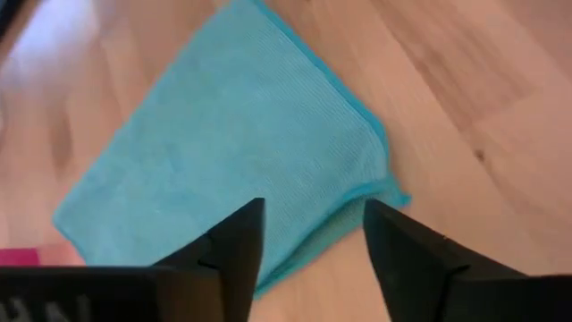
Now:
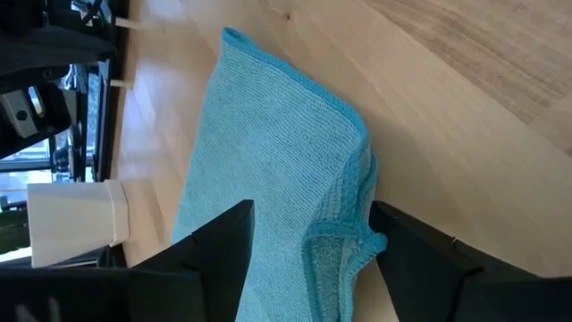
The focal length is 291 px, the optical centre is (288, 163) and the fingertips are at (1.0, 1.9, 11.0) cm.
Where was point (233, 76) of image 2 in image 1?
[237, 27]
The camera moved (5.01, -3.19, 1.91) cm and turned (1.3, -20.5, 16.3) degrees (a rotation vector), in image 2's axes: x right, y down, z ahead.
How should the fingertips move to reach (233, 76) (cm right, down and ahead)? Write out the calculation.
In image 1: (237, 27)
Lens distortion: small
Without the rotation = (237, 27) rotated by (-1.3, 20.5, -16.3) degrees = (306, 42)
Parallax in x = 306 - 233 = 73 px
Pixels from centre = 306 - 288 = 18 px
Depth = (focal length * move right - pixels from centre * move ahead) / parallax = (291 * 5.01 - 18 * 1.91) / 73 = (1457.91 - 34.38) / 73 = 1423.53 / 73 = 19.5 cm
Right of the camera = (x - centre x) * depth / focal length = (233 - 288) * 19.5 / 291 = -3.7 cm
Down from the camera = (y - centre y) * depth / focal length = (76 - 163) * 19.5 / 291 = -5.8 cm
Offset = (right, down, depth) - fingertips = (-3.7, -5.8, 19.5) - (1.0, 1.9, 11.0) = (-4.7, -7.7, 8.5) cm
Between the fingers? no
